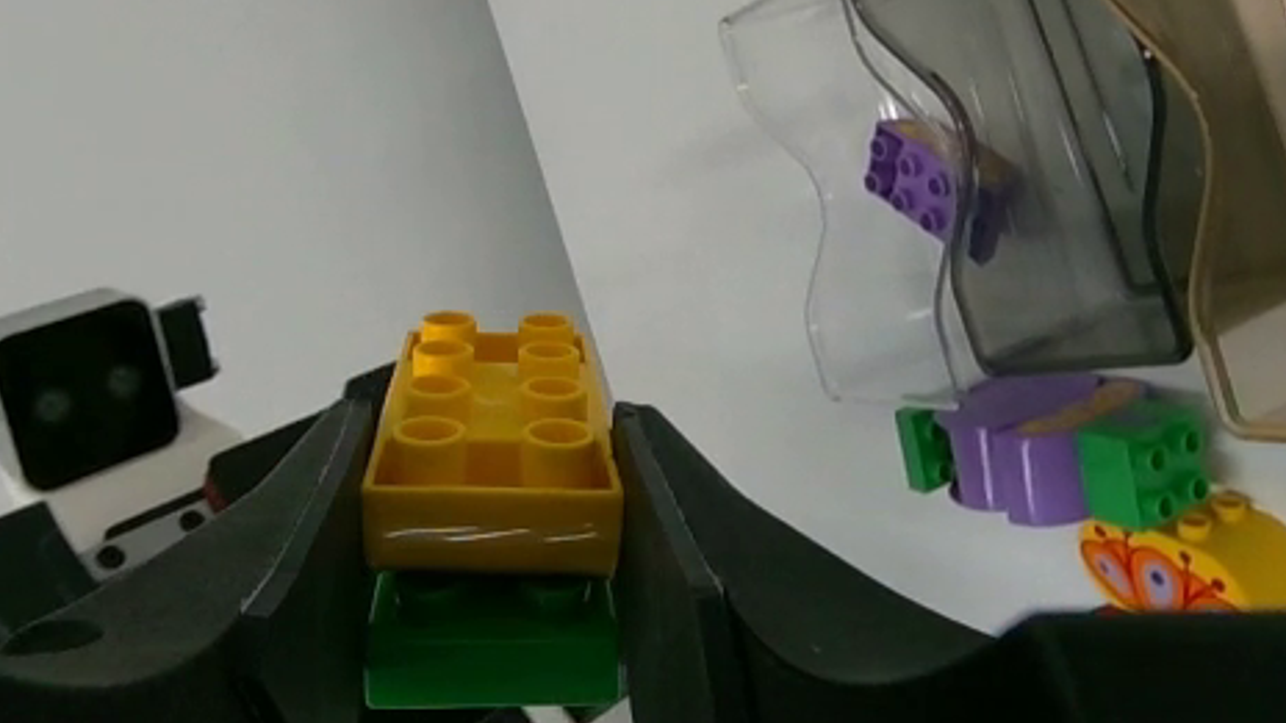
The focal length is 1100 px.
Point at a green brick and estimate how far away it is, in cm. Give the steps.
Position in the image: (486, 644)
Opposite edges: (493, 577), (493, 707)
Apparent size = 707 − 577 = 130 px
Actual size ≈ 1.5 cm
Depth = focal length × actual size / apparent size = 1100 × 1.5 / 130 = 12.7 cm
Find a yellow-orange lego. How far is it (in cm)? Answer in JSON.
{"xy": [1226, 560], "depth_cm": 33.3}
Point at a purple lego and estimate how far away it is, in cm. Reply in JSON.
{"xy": [1015, 425], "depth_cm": 36.6}
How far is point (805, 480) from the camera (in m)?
0.604
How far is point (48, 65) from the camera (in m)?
0.818
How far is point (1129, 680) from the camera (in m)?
0.033
